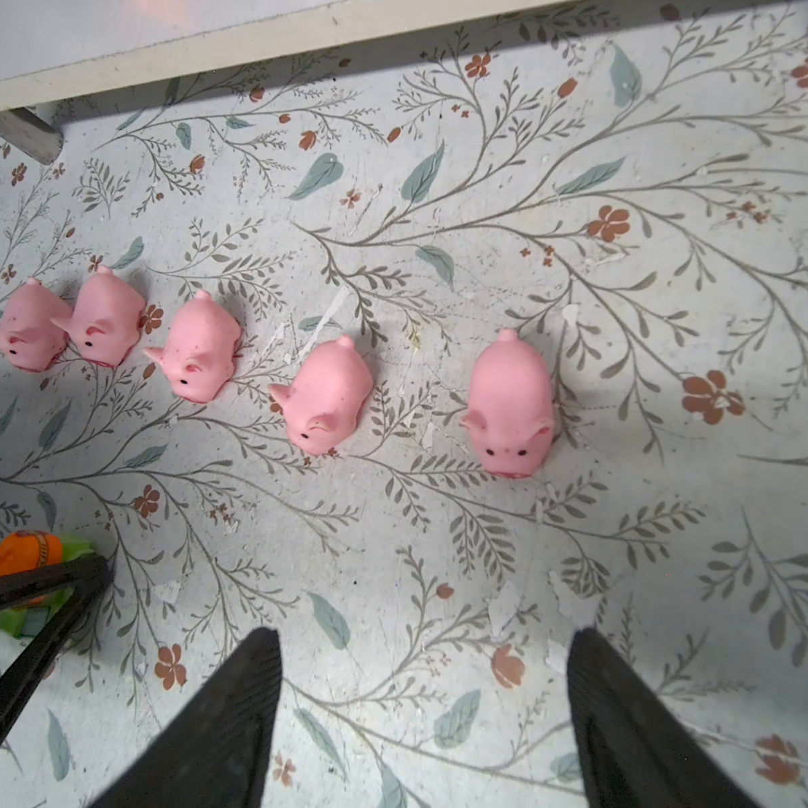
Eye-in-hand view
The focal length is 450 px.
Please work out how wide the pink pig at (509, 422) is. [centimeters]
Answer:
Best guess: 3.0 cm.
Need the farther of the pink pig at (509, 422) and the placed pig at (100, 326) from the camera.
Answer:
I think the placed pig.
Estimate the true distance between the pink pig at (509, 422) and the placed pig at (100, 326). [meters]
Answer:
Somewhere around 0.218 m.
